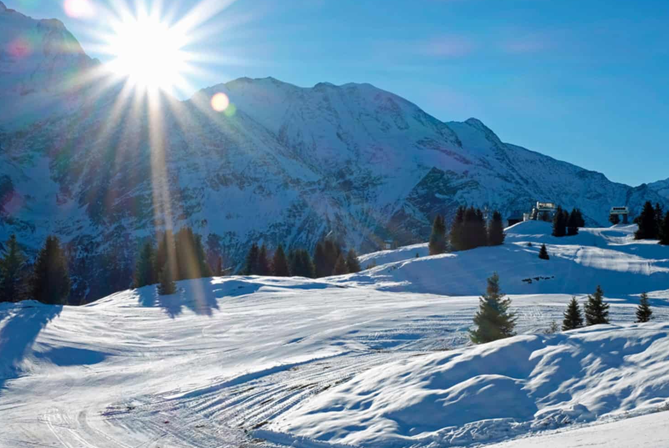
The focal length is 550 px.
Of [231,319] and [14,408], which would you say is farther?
[231,319]

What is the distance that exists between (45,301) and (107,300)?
6.11m

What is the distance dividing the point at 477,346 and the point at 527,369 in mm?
2557

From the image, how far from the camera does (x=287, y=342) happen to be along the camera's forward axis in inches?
1142

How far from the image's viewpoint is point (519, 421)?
40.8ft

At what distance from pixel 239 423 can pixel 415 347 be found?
1191 centimetres

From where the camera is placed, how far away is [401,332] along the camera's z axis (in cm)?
2925

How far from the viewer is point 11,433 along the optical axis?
16.4 metres

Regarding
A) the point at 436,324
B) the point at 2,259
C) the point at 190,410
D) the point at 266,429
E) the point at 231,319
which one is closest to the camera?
the point at 266,429

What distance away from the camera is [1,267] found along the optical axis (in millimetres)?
52105

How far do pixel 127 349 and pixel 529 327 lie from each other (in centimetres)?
2196

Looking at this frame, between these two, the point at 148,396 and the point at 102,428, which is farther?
the point at 148,396

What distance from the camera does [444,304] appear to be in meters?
38.8

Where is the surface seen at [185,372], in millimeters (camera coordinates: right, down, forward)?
(-6495, 6506, 24894)

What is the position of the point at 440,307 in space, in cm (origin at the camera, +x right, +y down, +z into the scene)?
(712, 563, 3682)

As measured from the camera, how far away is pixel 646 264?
58.5 meters

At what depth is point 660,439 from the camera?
803cm

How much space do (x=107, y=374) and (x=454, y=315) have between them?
19.3 m

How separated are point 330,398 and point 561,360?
6.57 meters

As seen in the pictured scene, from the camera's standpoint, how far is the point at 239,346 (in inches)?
1179

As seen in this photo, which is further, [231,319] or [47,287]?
[47,287]

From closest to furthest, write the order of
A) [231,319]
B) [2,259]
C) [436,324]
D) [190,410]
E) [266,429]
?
[266,429] → [190,410] → [436,324] → [231,319] → [2,259]

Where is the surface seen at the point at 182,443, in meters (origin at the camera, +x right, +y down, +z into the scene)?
(-4.00, 5.80, 15.07)
